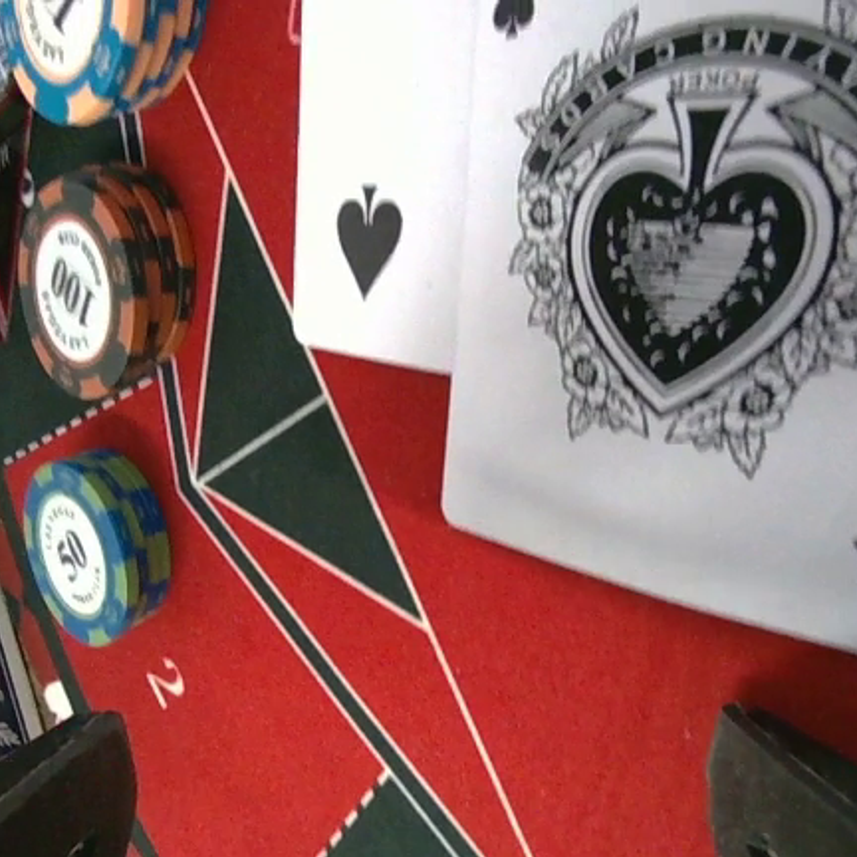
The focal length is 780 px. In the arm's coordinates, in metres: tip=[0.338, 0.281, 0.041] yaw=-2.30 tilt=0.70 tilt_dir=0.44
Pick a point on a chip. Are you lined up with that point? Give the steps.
Chip: at (84, 258)
Where the gripper would land if it went straight down: (521, 686)
Gap right in the picture ≈ -0.083 m
Gap up in the picture ≈ 0.064 m
Picture right, in the arm's axes = (cos(yaw), sin(yaw)) = (cos(-2.30), sin(-2.30)) = (-0.666, -0.746)
Picture up, in the arm's axes = (-sin(yaw), cos(yaw)) = (0.746, -0.666)
Move = gap right × picture right + gap up × picture up = -0.083 × (-0.666, -0.746) + 0.064 × (0.746, -0.666) = (0.103, 0.019) m
Goal = tip + move = (0.338, 0.281) + (0.103, 0.019) = (0.441, 0.300) m
Distance to move = √(0.103² + 0.019²) = 0.105 m
Lined up (within 0.02 m)? 0.105 ≥ 0.02, so no
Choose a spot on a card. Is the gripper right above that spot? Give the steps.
Card: at (754, 256)
Where the gripper would land if it went straight down: (521, 686)
Gap right in the picture ≈ 0.029 m
Gap up in the picture ≈ 0.059 m
Picture right, in the arm's axes = (cos(yaw), sin(yaw)) = (cos(-2.30), sin(-2.30)) = (-0.666, -0.746)
Picture up, in the arm's axes = (-sin(yaw), cos(yaw)) = (0.746, -0.666)
Move = gap right × picture right + gap up × picture up = 0.029 × (-0.666, -0.746) + 0.059 × (0.746, -0.666) = (0.025, -0.061) m
Goal = tip + move = (0.338, 0.281) + (0.025, -0.061) = (0.363, 0.220) m
Distance to move = √(0.025² + (-0.061)²) = 0.066 m
Lined up (within 0.02 m)? 0.066 ≥ 0.02, so no
